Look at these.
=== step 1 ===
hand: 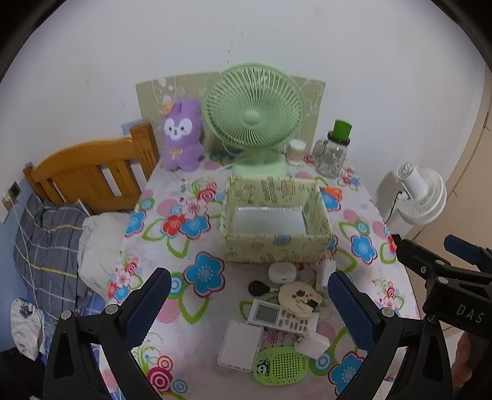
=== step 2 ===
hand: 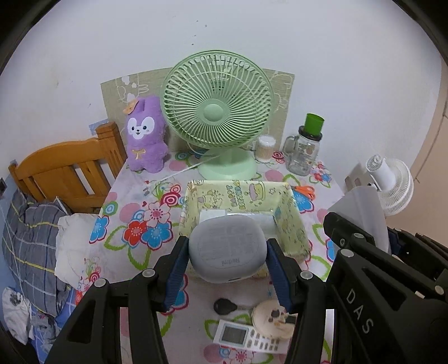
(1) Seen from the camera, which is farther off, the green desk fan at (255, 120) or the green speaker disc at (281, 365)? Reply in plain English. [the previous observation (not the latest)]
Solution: Probably the green desk fan.
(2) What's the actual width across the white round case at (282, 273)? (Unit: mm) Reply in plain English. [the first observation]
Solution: Somewhere near 54 mm.
